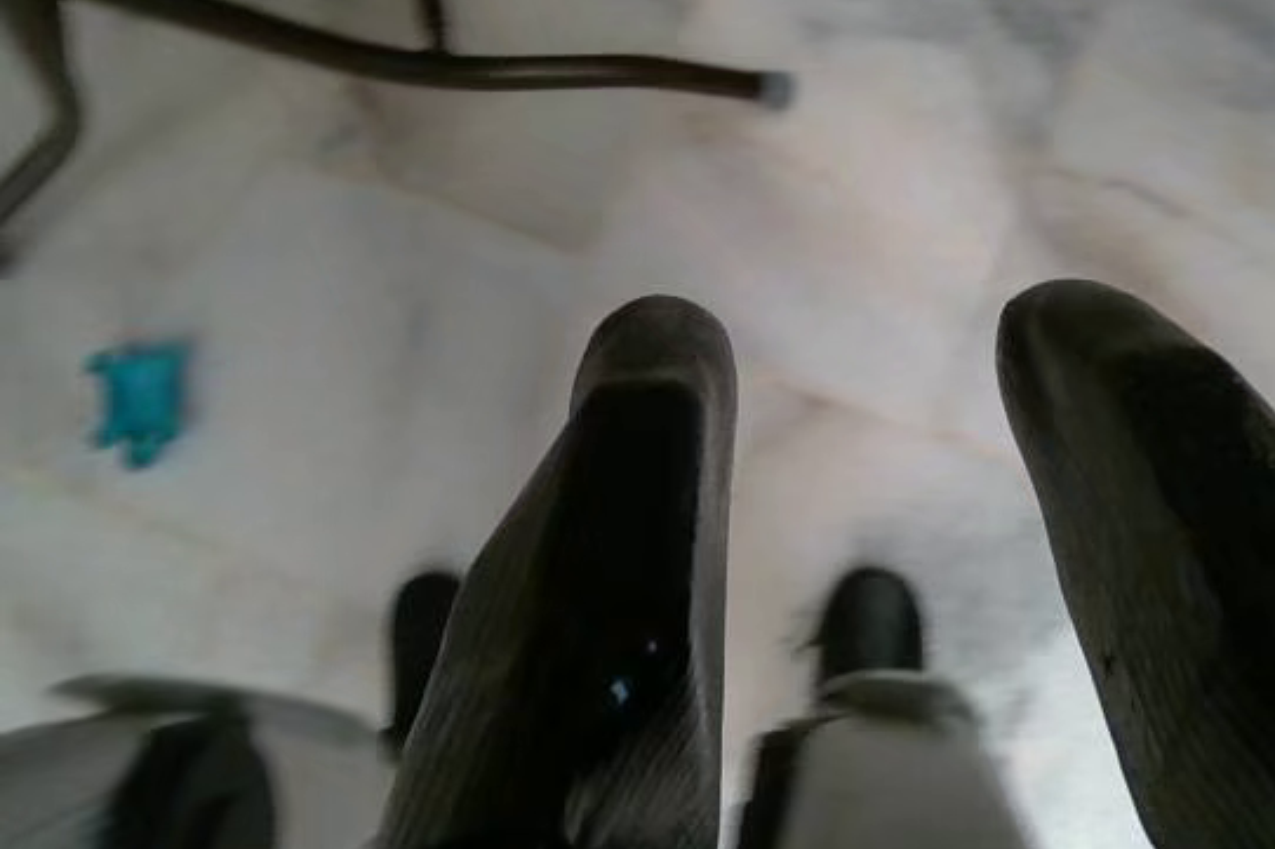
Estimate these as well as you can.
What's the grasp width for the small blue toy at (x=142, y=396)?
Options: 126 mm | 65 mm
65 mm
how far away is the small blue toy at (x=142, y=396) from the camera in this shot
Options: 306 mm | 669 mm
669 mm
